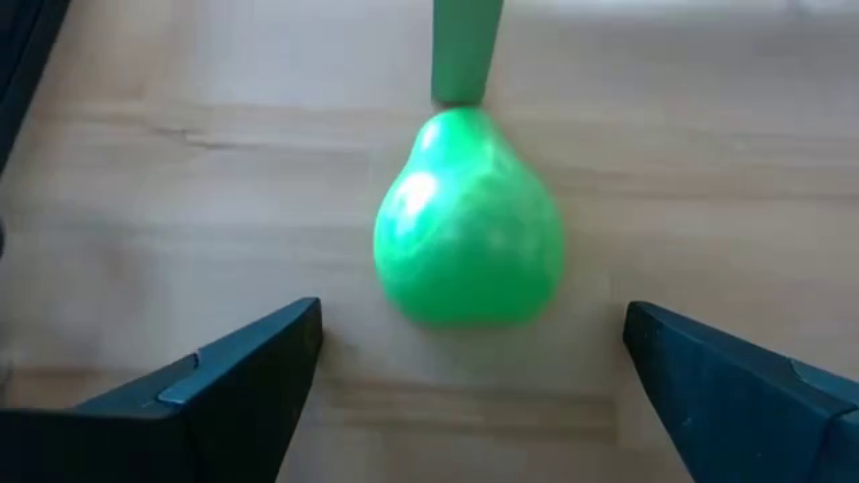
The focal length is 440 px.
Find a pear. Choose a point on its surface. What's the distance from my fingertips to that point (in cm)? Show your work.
Where the fingertips would meet: at (472, 321), depth ~ 11.0 cm
Pear: at (469, 238), depth ~ 9.2 cm
Ahead = object depth - fingertip depth = 9.2 - 11.0 = -1.8 cm
Right of the fingertips ~ -0.2 cm
Down from the fingertips ~ -2.1 cm
Total distance = sqrt(ahead**2 + right**2 + down**2) = sqrt((-1.8)**2 + (-0.2)**2 + (-2.1)**2) = 2.8 cm
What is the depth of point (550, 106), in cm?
12.7
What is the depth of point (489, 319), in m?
0.10
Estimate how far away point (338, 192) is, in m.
0.12
